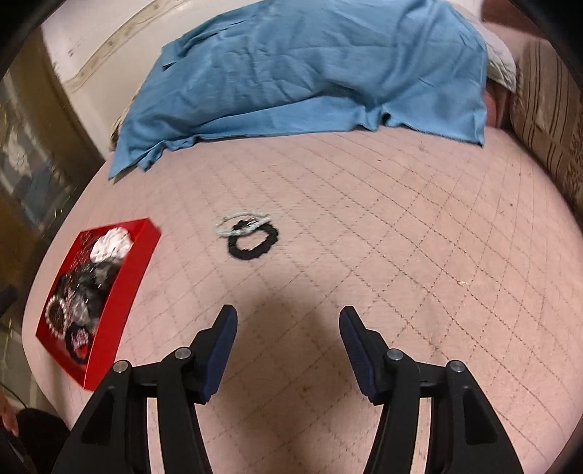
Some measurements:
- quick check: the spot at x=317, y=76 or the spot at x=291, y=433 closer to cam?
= spot at x=291, y=433
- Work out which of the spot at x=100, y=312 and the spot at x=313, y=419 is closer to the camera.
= spot at x=313, y=419
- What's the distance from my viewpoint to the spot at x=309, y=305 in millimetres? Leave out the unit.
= 186
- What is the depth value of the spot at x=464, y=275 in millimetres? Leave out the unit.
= 163
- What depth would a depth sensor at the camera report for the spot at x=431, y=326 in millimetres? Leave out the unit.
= 149
